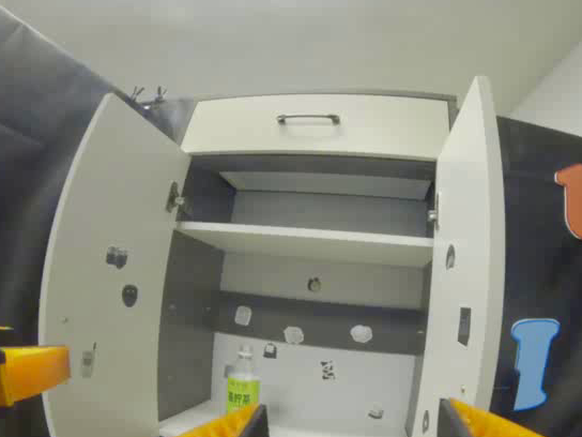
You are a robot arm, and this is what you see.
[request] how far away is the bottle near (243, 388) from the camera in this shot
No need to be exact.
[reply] 585 mm
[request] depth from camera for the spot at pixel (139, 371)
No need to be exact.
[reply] 502 mm
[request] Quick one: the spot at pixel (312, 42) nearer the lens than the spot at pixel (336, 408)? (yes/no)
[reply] no
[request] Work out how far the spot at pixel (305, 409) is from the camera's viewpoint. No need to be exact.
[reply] 711 mm
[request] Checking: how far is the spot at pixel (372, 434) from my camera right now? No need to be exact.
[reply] 633 mm
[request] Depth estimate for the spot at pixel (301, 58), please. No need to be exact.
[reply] 2035 mm
